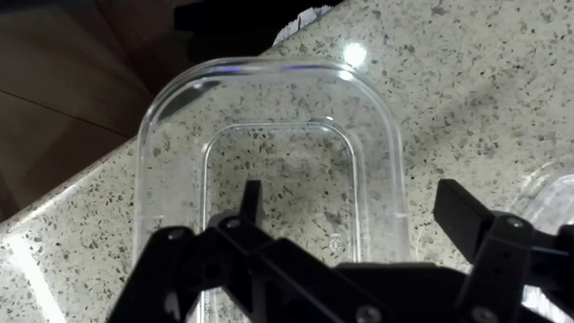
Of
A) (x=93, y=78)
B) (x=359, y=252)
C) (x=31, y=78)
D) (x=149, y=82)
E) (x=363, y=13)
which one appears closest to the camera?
(x=359, y=252)

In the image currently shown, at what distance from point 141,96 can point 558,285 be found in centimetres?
97.4

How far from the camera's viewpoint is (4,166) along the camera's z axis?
30.0cm

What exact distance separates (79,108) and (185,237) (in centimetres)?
50.7

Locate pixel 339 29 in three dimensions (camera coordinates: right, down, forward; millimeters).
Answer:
(34, -91, 225)

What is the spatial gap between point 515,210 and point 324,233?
119mm

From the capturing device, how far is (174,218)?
0.213 meters

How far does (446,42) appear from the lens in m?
0.220

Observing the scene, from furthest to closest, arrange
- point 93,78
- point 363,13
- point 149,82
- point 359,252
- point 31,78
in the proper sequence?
point 149,82 > point 93,78 > point 31,78 > point 363,13 > point 359,252

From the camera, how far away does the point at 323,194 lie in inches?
8.28

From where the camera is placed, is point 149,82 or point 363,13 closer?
point 363,13

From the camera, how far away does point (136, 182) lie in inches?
8.55

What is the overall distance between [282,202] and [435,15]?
16.3 centimetres

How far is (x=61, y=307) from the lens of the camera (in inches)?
8.17

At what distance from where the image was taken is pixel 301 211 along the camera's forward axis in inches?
8.25

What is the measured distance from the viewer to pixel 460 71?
217mm

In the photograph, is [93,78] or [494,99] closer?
[494,99]

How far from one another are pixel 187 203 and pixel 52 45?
54.4 cm

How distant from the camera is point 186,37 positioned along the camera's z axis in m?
1.114

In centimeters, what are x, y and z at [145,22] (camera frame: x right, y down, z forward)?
(-49.6, -48.0, 113.2)

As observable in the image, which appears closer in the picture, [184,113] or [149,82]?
[184,113]

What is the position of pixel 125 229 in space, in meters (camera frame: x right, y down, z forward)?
(-0.106, 0.044, 0.213)

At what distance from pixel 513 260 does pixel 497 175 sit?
0.137 meters
